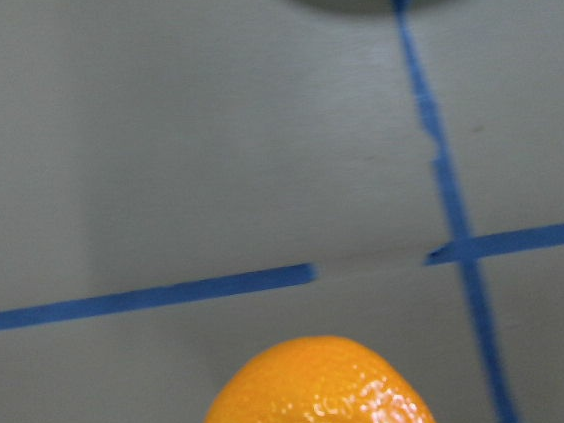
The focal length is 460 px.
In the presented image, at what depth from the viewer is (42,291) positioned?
0.24m

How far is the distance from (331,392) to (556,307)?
5.23 inches

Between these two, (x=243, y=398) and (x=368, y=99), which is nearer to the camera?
(x=243, y=398)

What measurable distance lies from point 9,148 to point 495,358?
0.907 feet

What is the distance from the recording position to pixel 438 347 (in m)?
0.21

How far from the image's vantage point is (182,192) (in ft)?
0.80

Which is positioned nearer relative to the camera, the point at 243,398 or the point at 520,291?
the point at 243,398

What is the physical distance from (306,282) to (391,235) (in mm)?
47

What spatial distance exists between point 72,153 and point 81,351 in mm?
106

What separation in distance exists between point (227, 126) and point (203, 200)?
42 mm

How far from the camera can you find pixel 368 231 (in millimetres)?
228

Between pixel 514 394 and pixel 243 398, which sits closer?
pixel 243 398

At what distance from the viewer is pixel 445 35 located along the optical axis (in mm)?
239

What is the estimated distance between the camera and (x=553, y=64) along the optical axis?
23.0 cm

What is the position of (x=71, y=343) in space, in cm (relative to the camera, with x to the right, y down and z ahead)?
(-10.8, 6.8, 23.8)

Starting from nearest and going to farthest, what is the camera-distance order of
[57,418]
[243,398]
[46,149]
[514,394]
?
[243,398], [514,394], [57,418], [46,149]

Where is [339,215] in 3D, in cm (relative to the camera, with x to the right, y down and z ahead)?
(2.9, 0.2, 23.1)

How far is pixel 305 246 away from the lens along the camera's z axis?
0.758ft

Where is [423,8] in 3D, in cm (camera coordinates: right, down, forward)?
(7.5, -10.8, 24.3)

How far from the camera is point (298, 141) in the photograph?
0.24 meters

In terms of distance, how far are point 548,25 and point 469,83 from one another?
0.05 m

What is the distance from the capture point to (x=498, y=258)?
0.22 metres

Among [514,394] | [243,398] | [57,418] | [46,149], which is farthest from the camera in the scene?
[46,149]
